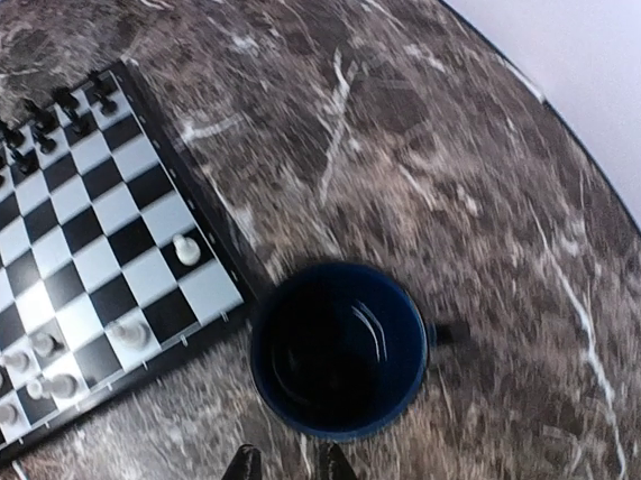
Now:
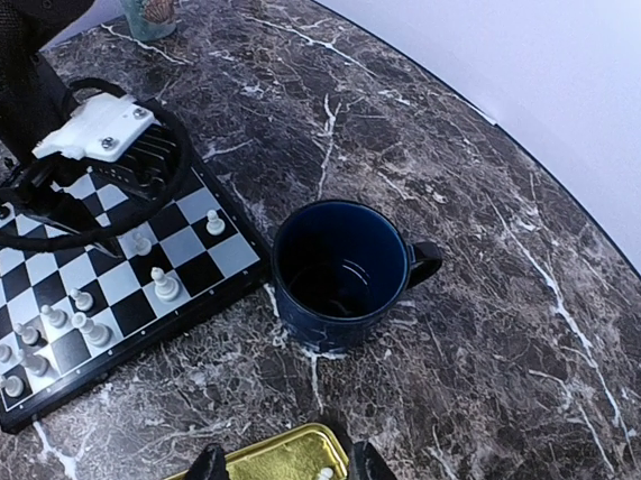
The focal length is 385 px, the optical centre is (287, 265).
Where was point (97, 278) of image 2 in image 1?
[55, 315]
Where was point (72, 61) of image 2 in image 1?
[35, 10]
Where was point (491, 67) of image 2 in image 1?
[546, 31]
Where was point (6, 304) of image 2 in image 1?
out of view
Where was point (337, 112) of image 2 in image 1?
[352, 78]
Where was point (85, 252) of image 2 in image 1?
[41, 280]
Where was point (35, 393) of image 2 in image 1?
[8, 442]
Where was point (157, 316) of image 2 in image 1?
[124, 369]
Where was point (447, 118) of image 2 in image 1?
[488, 89]
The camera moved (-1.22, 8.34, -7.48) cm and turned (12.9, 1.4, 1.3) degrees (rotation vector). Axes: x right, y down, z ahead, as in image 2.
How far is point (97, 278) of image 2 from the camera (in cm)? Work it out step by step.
In image 1: (55, 315)
Lens distortion: too large to triangulate
Depth by eye ≈ 30.4 cm
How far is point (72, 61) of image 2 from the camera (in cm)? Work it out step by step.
In image 1: (35, 10)
Lens distortion: too large to triangulate
Depth by eye ≈ 51.0 cm
